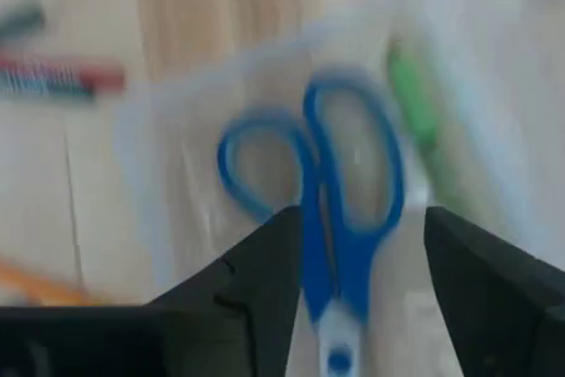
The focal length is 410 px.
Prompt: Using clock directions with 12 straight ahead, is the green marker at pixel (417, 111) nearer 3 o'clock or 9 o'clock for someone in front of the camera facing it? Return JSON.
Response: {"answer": "9 o'clock"}

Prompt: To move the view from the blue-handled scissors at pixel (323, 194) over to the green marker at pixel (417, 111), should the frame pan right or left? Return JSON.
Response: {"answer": "right"}

